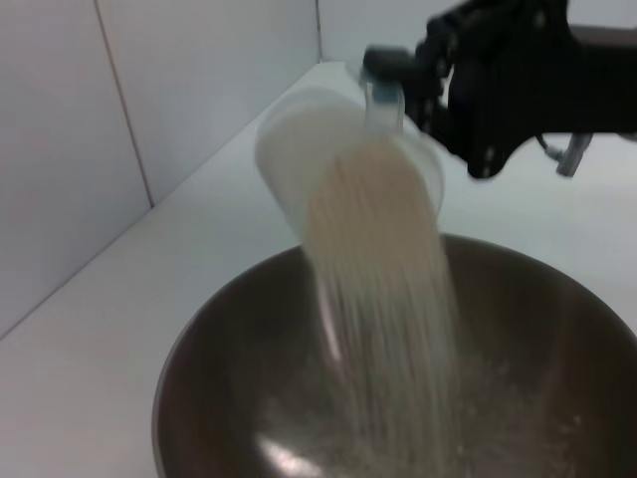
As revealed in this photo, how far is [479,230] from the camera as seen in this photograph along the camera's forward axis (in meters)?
0.500

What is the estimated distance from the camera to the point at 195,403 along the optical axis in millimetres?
293

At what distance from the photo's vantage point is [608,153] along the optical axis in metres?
0.578

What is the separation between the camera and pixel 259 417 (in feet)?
1.106

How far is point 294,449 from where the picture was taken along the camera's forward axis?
33.9 cm

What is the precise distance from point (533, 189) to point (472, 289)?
0.748 feet

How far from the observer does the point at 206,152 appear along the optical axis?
25.19 inches

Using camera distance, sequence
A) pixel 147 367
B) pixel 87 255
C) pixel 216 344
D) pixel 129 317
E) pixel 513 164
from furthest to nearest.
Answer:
pixel 513 164
pixel 87 255
pixel 129 317
pixel 147 367
pixel 216 344

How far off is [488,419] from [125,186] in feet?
1.178

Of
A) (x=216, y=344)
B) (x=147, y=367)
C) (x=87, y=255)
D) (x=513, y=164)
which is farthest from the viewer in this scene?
(x=513, y=164)

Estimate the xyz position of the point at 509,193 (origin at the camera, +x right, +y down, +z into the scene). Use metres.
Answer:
(0.175, -0.042, 0.540)

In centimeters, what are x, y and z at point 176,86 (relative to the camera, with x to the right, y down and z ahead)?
(-12.7, -14.6, 57.3)

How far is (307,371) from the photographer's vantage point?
36.3cm

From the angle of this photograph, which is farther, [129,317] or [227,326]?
[129,317]

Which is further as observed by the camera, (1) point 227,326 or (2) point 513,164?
(2) point 513,164

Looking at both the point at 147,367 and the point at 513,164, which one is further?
the point at 513,164

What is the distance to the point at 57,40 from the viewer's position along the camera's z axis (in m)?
0.441

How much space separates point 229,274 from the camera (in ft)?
1.589

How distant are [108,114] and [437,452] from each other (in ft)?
1.194

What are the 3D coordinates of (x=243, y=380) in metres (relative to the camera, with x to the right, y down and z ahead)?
(-0.037, 0.076, 0.329)

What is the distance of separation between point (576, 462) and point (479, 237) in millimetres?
219

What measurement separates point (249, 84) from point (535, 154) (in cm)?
31.9

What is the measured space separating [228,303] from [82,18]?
0.899ft
